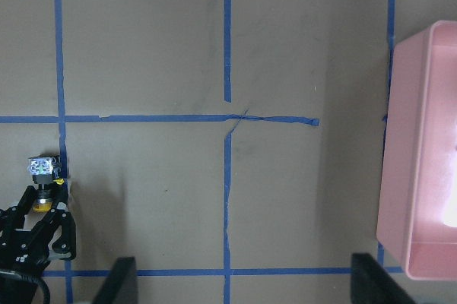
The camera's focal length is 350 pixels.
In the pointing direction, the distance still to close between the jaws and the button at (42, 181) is 330 mm.
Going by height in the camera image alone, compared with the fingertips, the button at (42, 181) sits higher.
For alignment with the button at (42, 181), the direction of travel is left.
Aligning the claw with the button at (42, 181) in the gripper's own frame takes 258 mm left and 40 mm down.
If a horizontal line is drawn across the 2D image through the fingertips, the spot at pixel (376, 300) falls below it.
